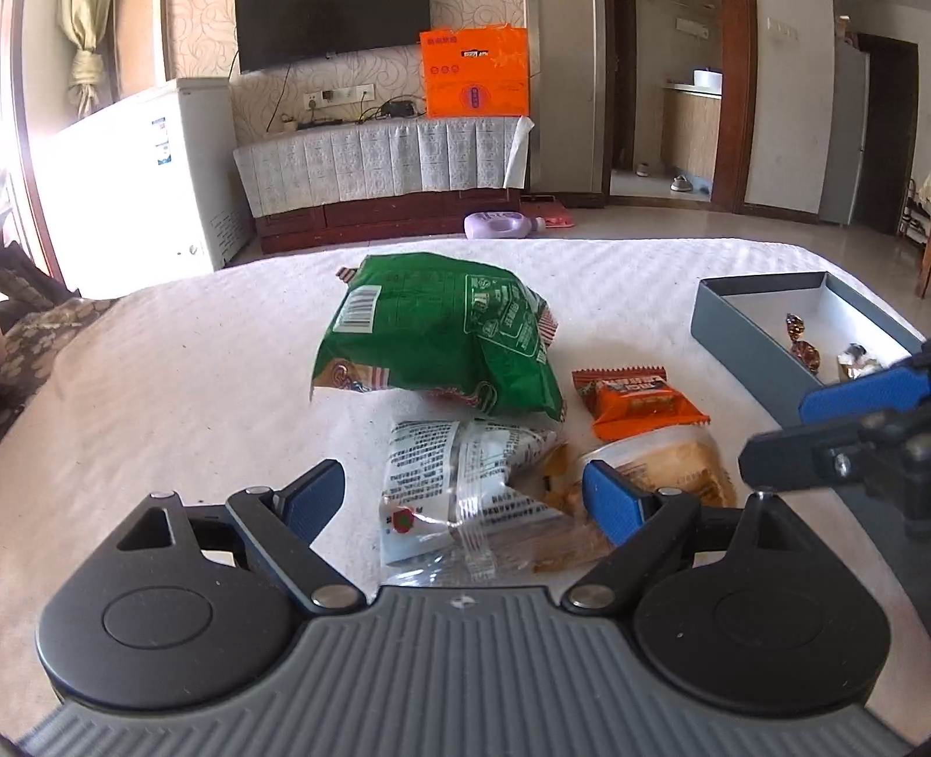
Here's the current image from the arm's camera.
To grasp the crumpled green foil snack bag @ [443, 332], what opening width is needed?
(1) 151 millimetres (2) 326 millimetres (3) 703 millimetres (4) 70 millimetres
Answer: 4
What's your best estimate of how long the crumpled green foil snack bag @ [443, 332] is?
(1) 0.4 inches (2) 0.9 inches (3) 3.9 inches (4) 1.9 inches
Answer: 3
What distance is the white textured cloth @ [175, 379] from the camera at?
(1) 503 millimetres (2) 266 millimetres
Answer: 2
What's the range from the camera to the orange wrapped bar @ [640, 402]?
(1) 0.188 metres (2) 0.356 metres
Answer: 1
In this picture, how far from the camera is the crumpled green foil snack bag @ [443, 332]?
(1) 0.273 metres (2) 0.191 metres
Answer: 2
